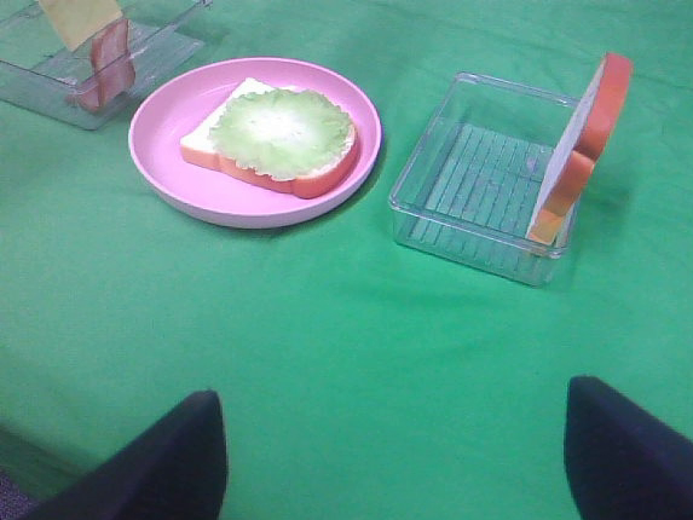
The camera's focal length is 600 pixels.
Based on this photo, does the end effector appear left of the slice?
No.
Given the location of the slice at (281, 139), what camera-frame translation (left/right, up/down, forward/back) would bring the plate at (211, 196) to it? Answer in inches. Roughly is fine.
2 inches right, 2 inches up, 0 inches forward.
